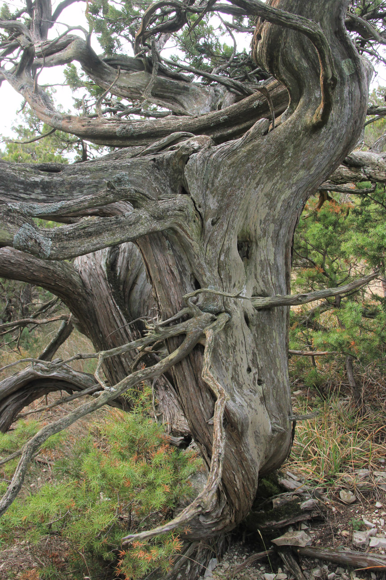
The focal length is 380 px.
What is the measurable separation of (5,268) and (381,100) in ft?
44.7

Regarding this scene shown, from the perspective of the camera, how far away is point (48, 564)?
242cm

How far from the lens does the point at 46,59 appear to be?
5.01 meters

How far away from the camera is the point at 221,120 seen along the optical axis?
3557 mm

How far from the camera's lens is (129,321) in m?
3.57

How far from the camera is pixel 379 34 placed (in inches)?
181

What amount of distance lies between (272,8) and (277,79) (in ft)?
3.30

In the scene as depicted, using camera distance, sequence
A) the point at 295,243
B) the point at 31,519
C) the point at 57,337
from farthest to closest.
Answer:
the point at 295,243 → the point at 57,337 → the point at 31,519

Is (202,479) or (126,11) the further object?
(126,11)

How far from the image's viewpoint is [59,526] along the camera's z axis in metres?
2.36

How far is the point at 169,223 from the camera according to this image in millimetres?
2363

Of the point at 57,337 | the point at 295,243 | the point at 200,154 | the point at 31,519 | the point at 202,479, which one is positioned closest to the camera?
the point at 31,519

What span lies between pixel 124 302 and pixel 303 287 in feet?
7.64

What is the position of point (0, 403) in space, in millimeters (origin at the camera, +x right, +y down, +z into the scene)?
(-1688, 988, 3340)

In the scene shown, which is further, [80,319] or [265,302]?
[80,319]

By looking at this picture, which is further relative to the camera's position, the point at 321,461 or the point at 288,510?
the point at 321,461

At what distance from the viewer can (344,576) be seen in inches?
100

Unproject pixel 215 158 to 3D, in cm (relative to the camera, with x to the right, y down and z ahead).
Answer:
(16, -93, 270)

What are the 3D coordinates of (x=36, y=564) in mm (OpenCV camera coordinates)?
(-998, 1743, 2426)

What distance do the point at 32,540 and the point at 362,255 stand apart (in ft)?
12.0

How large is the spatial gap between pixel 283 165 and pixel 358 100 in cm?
69

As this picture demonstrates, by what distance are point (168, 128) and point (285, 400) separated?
2.70 meters

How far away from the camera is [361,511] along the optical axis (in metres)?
3.05
